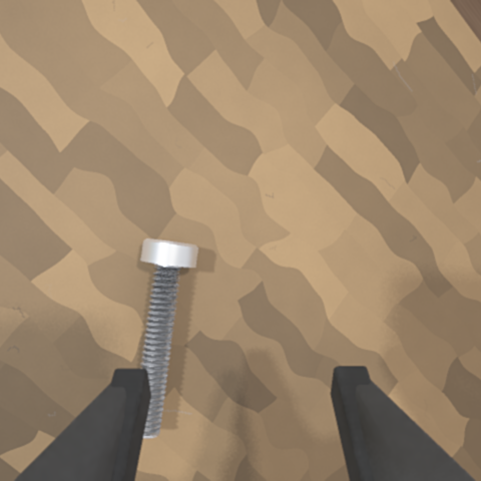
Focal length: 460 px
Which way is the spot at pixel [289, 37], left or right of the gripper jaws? right
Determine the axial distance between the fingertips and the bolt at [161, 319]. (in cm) 6.0
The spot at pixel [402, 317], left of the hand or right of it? right
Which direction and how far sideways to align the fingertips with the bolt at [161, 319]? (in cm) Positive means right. -3.1
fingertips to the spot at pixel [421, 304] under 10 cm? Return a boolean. false
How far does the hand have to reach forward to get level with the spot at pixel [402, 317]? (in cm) 10.1
